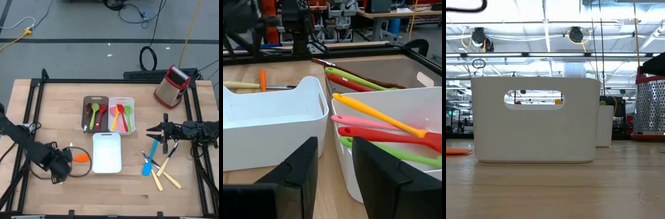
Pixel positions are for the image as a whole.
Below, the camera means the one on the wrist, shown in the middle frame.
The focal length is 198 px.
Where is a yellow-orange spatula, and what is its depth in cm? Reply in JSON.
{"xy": [378, 114], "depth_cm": 28.7}
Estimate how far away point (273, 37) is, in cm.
235.5
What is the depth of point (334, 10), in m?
2.019
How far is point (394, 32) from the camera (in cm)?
356.8
